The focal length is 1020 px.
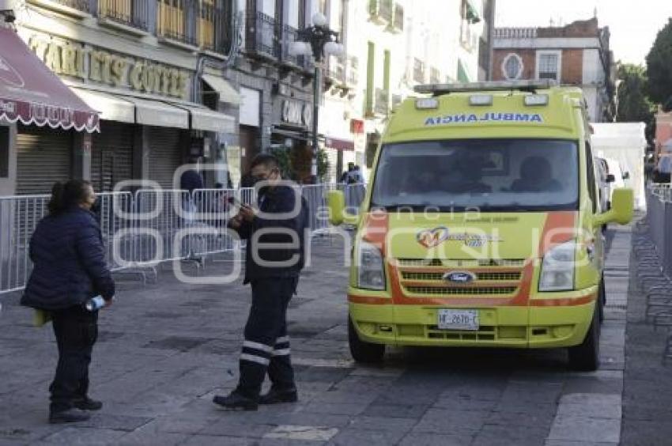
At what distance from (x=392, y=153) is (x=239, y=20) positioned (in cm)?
1673

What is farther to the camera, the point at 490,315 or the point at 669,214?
the point at 669,214

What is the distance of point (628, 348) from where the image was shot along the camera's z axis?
945 centimetres

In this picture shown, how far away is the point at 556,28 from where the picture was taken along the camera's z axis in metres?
75.1

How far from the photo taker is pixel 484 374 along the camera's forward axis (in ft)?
27.1

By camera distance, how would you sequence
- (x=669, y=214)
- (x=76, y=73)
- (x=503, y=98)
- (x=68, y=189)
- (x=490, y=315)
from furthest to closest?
(x=76, y=73) → (x=669, y=214) → (x=503, y=98) → (x=490, y=315) → (x=68, y=189)

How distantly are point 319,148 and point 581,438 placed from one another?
22.7 metres

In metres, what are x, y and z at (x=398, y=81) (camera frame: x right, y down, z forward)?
(2.57, -5.84, 42.16)

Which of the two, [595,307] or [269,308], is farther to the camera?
[595,307]

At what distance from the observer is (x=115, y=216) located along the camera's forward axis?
520 inches

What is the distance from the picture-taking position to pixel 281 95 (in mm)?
28859

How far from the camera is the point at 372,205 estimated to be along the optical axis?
345 inches

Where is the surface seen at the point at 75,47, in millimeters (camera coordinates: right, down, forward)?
(-4698, -3172, 18359)

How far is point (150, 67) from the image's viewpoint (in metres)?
21.2

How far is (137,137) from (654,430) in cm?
1641

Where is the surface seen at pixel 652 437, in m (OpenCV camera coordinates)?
(1.96, 1.33, 6.31)

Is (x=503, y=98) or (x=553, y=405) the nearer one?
(x=553, y=405)

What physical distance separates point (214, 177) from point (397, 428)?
18.7m

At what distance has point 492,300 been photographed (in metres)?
7.74

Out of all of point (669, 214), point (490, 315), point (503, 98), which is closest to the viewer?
point (490, 315)

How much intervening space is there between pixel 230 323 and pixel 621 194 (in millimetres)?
4351

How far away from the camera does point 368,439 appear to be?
621 cm

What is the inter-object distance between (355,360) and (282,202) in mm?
2296
